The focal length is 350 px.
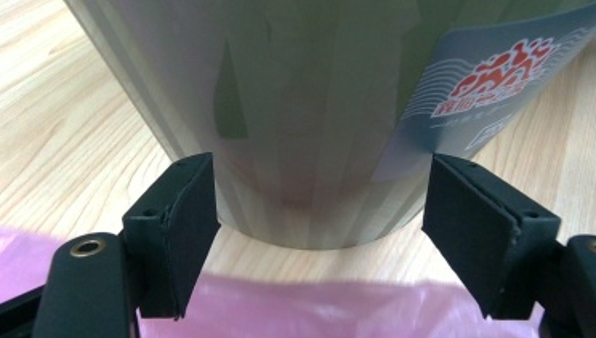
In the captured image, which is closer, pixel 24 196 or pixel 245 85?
pixel 245 85

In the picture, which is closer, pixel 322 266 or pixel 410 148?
pixel 410 148

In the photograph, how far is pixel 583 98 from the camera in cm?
23.1

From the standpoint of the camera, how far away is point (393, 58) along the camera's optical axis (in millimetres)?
76

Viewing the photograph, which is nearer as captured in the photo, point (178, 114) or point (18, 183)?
point (178, 114)

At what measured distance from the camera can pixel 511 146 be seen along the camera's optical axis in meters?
0.21

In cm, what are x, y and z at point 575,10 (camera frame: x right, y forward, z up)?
(5.8, 7.3, 3.3)

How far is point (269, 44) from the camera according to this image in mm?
73

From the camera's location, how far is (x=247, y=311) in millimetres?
153

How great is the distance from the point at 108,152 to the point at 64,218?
0.142 ft

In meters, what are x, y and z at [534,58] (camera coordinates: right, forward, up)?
(0.056, 0.082, 0.026)

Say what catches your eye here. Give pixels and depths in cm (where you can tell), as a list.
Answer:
- bucket (306, 101): 8.6 cm
- bag (314, 317): 15.2 cm
- blue-and-white label (497, 84)

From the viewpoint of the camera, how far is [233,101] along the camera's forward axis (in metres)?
0.09

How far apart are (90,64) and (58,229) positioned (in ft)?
0.42

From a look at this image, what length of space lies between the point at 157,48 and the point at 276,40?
0.102 feet

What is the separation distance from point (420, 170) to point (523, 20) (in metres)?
0.05

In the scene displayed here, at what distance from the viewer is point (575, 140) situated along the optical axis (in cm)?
21.2

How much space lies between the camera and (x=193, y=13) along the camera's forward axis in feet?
0.23
